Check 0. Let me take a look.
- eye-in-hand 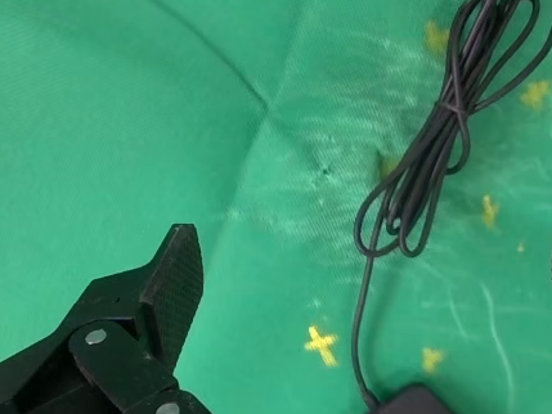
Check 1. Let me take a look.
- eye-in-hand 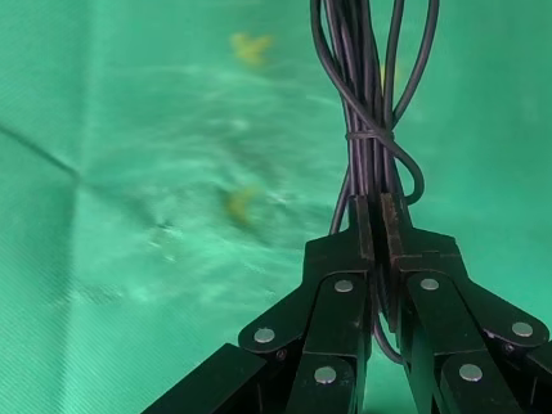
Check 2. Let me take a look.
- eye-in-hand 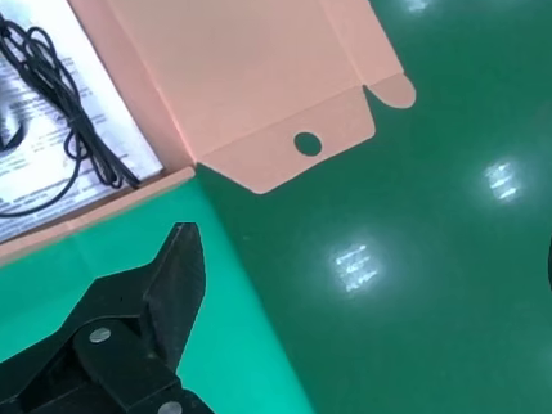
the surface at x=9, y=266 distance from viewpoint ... 39.6 cm
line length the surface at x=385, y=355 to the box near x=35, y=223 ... 32.7 cm
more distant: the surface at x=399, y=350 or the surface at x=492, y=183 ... The surface at x=492, y=183
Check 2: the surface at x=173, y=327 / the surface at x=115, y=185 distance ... 32.7 cm
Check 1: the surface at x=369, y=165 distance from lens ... 15.0 cm
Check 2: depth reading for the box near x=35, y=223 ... 40.7 cm
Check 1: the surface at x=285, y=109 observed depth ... 22.5 cm
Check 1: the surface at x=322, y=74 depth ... 22.6 cm
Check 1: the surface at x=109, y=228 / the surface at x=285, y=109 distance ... 8.2 cm
